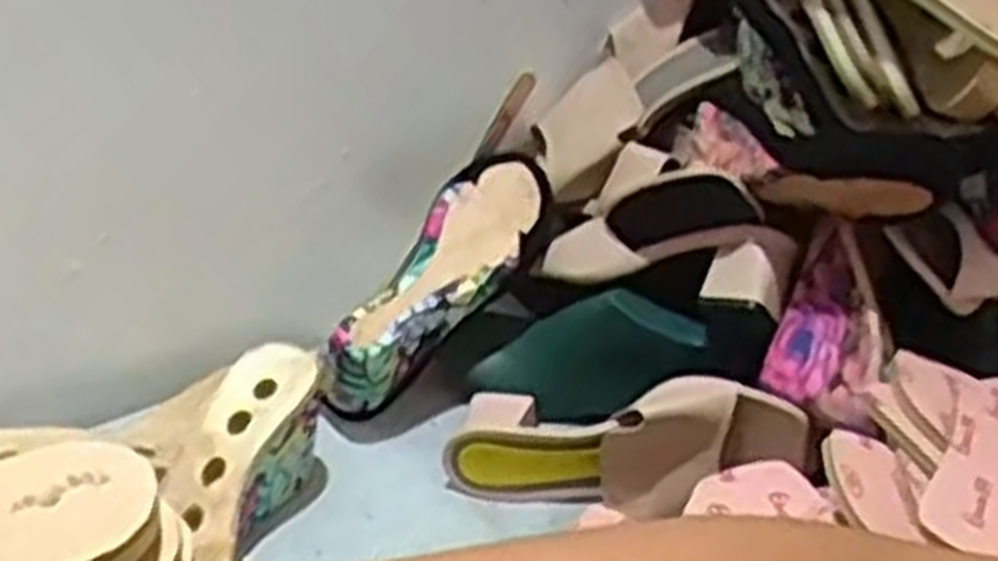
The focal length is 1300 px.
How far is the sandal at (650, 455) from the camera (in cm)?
86.5
